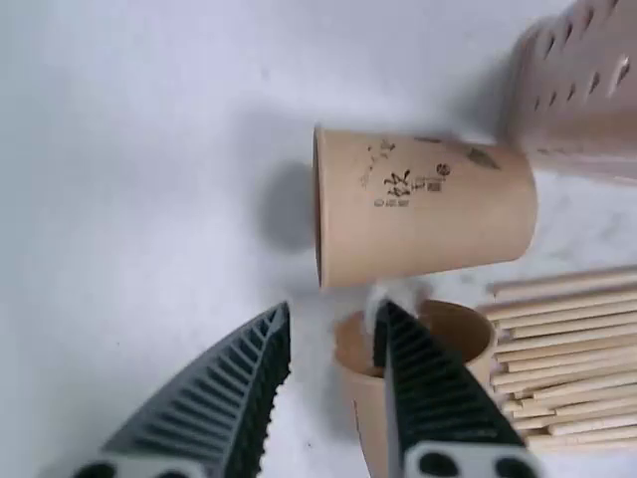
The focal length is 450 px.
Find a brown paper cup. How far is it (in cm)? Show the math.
Location: (410, 206)
Edge pixels: (423, 138), (427, 272)
Apparent span = sqrt((427 - 423)**2 + (272 - 138)**2) = 134 px
Real span ~ 5.2 cm
Distance from the camera = focal length * real span / apparent span = 450 * 5.2 / 134 = 17.5 cm
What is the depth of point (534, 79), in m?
0.193
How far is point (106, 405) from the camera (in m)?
0.259
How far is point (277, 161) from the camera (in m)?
0.232
